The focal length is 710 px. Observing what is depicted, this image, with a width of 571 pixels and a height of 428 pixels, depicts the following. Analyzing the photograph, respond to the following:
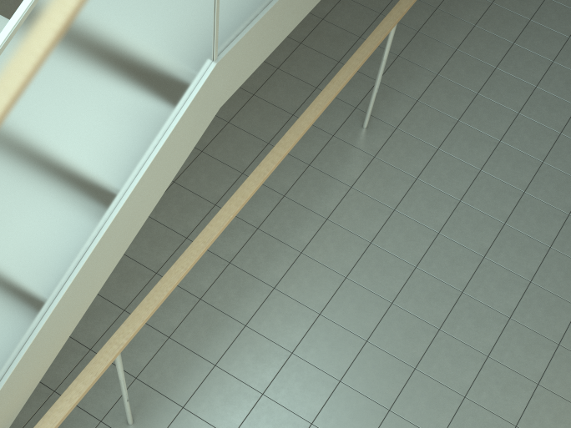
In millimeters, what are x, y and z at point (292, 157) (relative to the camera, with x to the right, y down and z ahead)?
(41, -357, 5046)

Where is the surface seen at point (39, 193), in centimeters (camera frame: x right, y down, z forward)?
(-77, -7, 229)

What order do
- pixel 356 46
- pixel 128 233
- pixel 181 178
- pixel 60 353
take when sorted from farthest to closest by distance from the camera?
pixel 356 46
pixel 181 178
pixel 60 353
pixel 128 233

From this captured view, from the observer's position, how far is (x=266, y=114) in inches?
207

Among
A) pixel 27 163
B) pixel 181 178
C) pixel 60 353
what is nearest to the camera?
pixel 27 163

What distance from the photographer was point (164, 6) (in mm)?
2521

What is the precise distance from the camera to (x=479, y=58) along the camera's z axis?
5865 millimetres

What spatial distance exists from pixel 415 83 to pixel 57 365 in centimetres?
330

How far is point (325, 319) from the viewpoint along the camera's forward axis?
14.0 feet

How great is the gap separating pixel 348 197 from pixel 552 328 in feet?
4.98

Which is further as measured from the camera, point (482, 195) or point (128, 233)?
point (482, 195)

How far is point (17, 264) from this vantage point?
2.33 meters

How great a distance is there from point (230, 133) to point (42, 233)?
2825 mm

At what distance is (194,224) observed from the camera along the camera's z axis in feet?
15.1

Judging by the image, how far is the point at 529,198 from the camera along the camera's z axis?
5.04m

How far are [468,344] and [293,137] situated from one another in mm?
1589

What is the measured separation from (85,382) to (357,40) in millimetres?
3772

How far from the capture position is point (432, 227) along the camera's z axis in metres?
4.79

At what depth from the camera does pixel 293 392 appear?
3.92 meters

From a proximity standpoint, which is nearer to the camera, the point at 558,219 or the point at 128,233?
the point at 128,233

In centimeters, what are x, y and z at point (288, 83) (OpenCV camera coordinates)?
(1, -88, 548)

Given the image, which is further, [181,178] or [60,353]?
[181,178]

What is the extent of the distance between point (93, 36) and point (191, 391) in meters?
2.17
